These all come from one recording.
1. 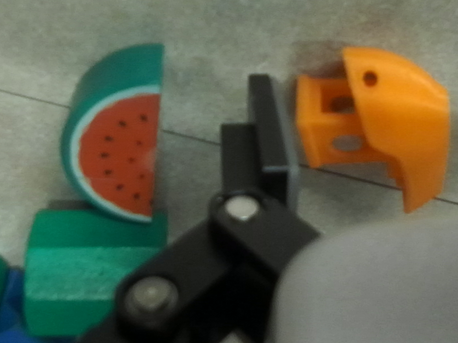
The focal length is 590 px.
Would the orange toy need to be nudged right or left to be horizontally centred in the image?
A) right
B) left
B
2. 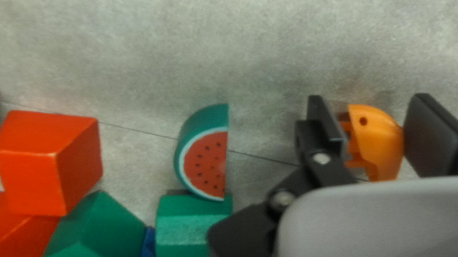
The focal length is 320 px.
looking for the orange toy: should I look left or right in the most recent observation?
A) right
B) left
B
